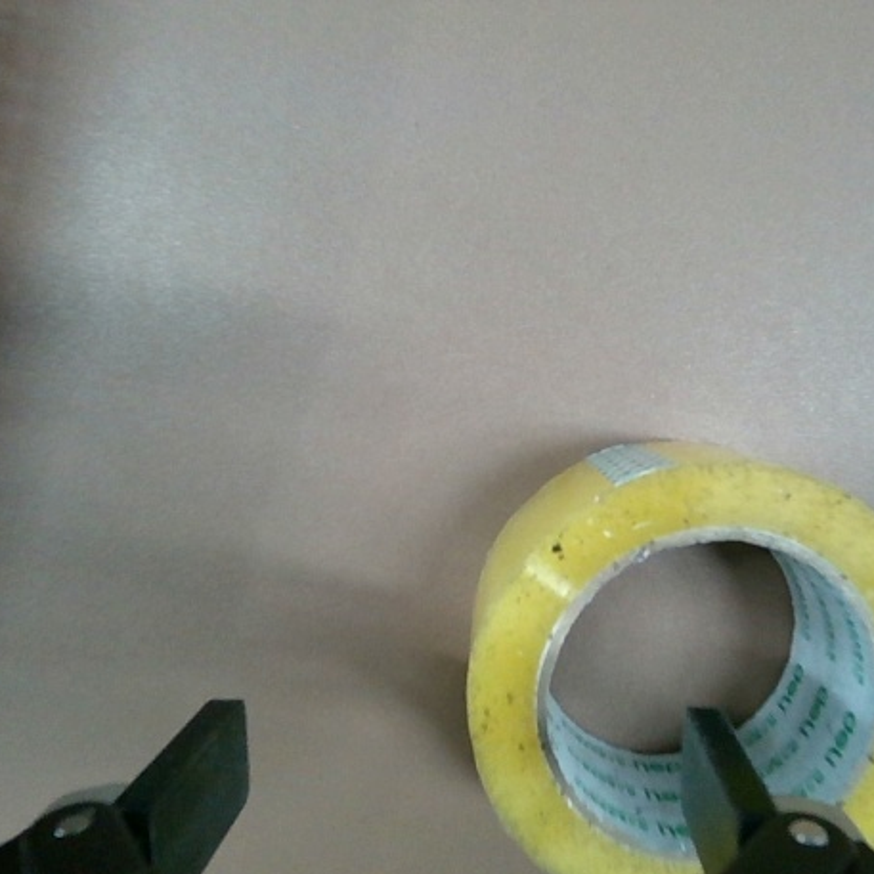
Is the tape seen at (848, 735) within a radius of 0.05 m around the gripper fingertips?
Nope
